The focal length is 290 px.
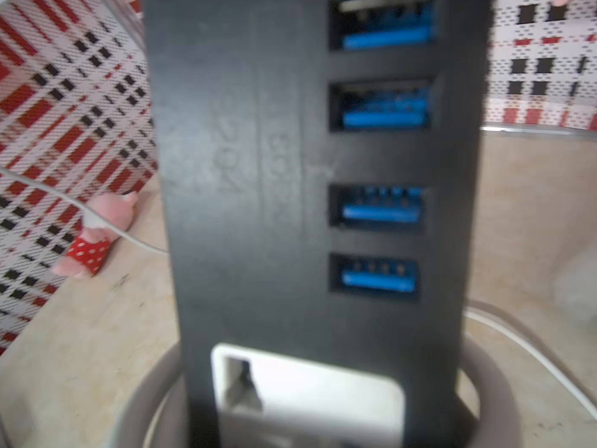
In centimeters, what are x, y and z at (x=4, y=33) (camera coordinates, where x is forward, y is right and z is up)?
(58.6, -56.2, 34.2)

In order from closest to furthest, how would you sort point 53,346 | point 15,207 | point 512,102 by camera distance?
point 512,102 → point 53,346 → point 15,207

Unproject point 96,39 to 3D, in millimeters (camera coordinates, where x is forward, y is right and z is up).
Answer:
(690, -465, 399)

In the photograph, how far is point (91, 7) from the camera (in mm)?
670

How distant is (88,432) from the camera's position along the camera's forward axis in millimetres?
454

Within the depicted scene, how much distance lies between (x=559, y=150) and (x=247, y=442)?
49.3 cm

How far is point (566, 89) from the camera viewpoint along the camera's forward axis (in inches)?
14.56

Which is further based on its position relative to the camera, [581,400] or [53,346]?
[53,346]

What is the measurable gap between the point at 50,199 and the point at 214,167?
2.792 feet

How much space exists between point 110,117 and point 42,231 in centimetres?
29.3

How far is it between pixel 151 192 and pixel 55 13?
384 mm

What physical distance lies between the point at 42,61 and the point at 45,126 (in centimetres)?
12.5

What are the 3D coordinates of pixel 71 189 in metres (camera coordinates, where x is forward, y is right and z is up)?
(0.723, -0.537, 0.079)

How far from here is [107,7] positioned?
2.259ft

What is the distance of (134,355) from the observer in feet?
1.621

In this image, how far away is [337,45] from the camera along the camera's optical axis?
46mm

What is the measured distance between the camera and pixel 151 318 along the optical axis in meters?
0.520

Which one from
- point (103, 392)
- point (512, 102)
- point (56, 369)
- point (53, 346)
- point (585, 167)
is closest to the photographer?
point (585, 167)

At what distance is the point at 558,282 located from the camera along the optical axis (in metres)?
0.278

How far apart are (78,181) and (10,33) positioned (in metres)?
0.286

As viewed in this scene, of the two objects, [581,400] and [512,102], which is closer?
[581,400]

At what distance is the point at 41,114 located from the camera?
65.3 centimetres

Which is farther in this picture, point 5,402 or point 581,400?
point 5,402
